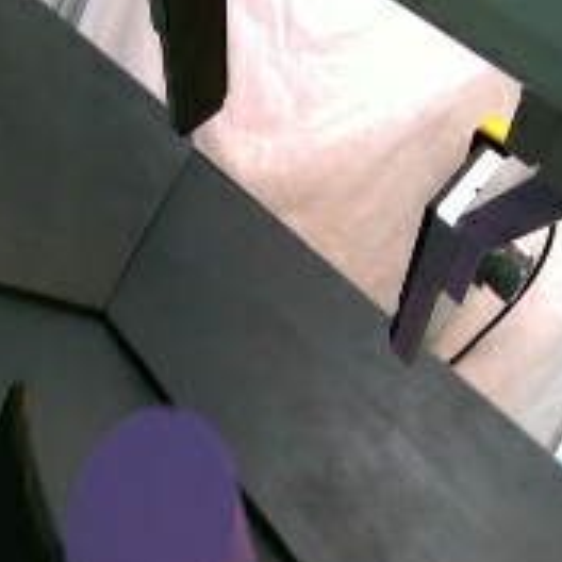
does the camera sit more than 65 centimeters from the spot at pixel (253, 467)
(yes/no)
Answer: no
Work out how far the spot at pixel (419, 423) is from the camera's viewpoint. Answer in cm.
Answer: 40.9
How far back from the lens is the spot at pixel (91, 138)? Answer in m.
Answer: 0.468
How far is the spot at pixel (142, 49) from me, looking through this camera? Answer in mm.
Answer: 837
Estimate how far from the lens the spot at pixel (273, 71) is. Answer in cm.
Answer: 67.0
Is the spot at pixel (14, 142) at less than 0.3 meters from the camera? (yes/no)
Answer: no
